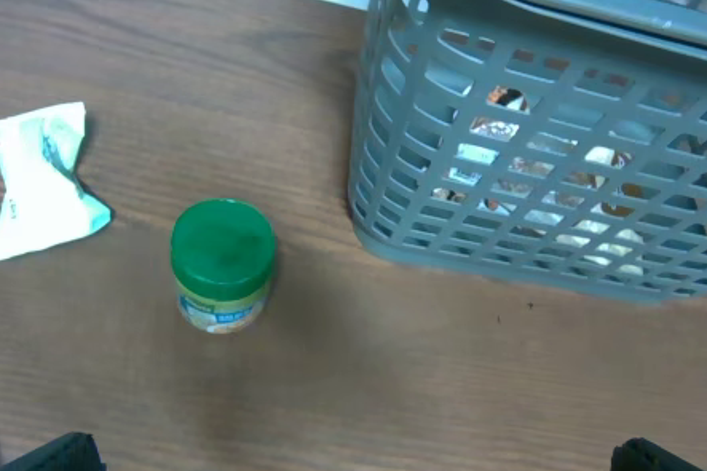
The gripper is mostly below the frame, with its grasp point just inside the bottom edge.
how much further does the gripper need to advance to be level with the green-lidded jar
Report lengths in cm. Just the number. 23.8
